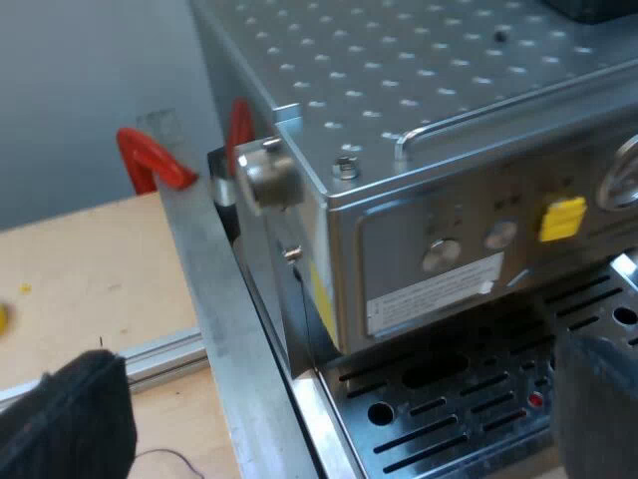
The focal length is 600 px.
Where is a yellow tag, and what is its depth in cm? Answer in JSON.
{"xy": [562, 218], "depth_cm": 26.7}
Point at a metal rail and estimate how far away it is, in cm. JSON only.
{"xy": [214, 300], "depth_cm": 53.4}
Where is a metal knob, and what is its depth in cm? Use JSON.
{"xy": [267, 178], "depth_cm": 28.7}
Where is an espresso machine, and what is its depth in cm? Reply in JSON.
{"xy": [419, 90], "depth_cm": 26.0}
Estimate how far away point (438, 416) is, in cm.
43.9
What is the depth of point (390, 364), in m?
0.470
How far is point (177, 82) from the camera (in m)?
0.909
